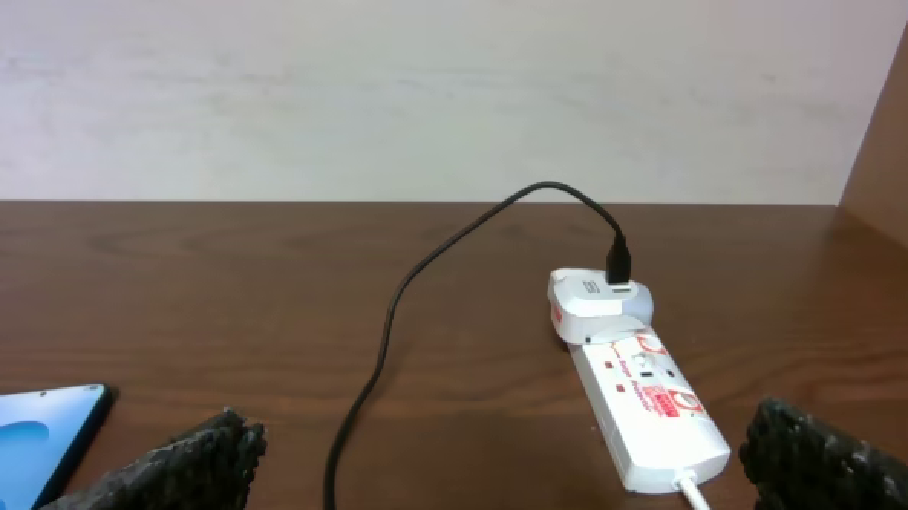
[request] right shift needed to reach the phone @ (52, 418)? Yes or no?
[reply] No.
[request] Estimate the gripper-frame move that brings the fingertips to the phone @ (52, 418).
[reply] 262 millimeters to the left, 132 millimeters down, 159 millimeters forward.
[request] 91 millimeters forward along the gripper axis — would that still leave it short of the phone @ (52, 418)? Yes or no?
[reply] Yes.
